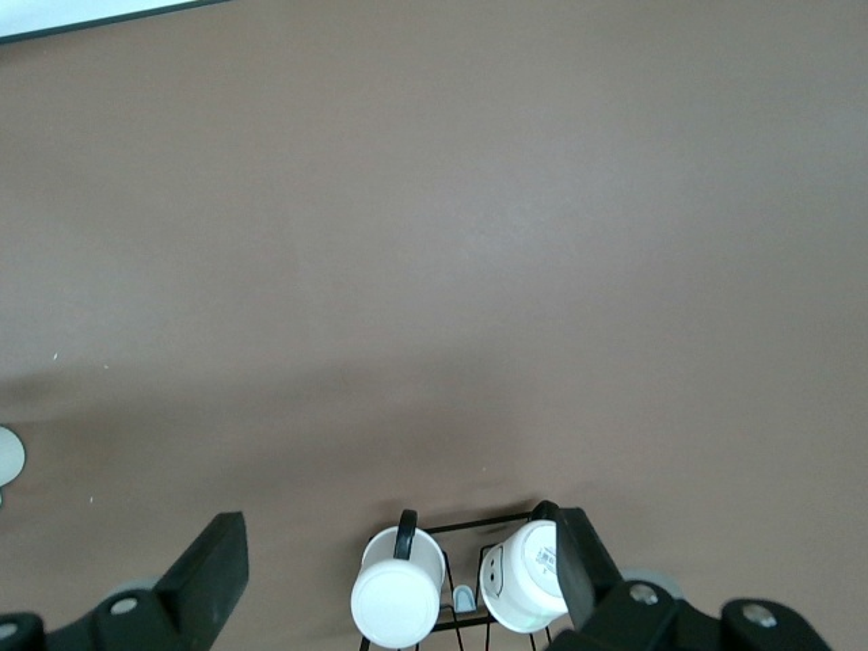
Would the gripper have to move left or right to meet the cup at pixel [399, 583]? left
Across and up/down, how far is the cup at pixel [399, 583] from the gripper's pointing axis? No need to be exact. left 2 cm / down 23 cm
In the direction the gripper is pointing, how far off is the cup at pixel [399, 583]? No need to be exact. 32 cm
